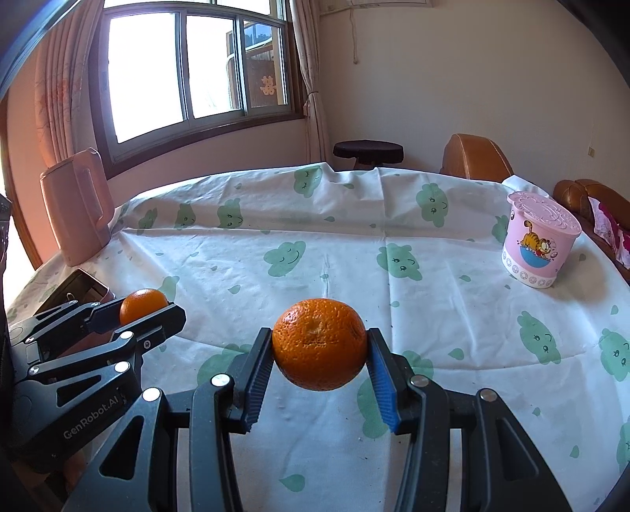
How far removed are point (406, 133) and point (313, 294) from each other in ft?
7.441

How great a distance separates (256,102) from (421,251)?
1.977 m

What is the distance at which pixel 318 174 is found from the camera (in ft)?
1.067

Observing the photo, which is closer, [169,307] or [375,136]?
[169,307]

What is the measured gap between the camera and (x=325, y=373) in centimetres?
9.4

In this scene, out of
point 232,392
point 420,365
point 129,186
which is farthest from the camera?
point 129,186

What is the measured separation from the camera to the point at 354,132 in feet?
6.833

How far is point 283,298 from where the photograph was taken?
0.212 m

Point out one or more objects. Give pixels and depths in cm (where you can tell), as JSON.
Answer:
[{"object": "dark stool", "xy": [367, 152], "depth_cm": 168.1}, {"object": "lid", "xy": [546, 211]}]

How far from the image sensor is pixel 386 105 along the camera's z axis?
5.886 ft

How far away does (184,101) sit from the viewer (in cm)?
100.8

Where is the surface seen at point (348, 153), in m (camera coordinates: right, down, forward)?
(0.244, -0.945, 1.759)

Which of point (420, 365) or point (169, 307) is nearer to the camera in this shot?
point (169, 307)

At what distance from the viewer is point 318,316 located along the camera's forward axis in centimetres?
10.5

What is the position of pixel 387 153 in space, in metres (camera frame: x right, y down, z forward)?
(0.542, -0.917, 1.660)

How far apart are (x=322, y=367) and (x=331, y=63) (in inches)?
104.00

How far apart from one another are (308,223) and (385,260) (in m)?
0.114

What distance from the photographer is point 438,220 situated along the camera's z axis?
0.277 m
